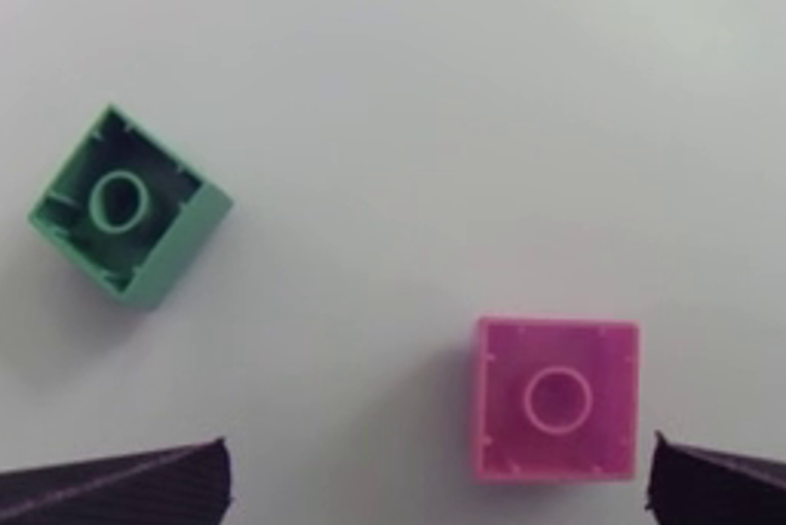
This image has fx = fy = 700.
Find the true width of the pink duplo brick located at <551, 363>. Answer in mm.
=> To fit around the pink duplo brick located at <551, 363>, the fingers should spread 30 mm.
